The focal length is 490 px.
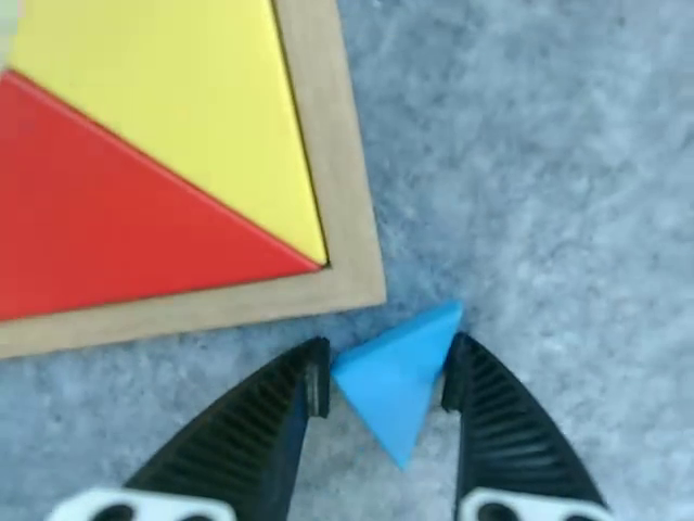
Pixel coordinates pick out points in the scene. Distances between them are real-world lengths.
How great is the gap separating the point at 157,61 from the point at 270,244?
0.123 ft

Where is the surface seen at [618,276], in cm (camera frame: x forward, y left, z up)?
(10.8, -5.7, -0.3)

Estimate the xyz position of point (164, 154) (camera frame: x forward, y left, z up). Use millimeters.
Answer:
(91, 36, 20)

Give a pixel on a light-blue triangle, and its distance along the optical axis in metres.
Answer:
[396,384], 0.112 metres

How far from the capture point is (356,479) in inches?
5.24

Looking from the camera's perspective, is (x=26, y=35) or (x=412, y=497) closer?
(x=26, y=35)

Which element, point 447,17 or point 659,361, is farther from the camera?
point 659,361

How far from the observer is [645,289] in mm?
109

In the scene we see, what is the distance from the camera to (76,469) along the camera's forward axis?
0.135 m

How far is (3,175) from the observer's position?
93 mm

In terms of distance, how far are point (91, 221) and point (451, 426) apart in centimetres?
9.5

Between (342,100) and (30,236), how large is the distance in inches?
2.64

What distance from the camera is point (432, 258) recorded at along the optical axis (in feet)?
0.352

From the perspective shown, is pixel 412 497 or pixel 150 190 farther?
pixel 412 497

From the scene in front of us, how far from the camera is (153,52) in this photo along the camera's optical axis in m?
0.084

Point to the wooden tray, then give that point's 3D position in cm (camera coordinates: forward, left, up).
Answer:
(349, 217), at (9.5, 0.2, 0.8)

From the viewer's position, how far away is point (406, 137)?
0.319 ft

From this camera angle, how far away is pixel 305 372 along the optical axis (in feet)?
0.347

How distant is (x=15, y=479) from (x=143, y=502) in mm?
98
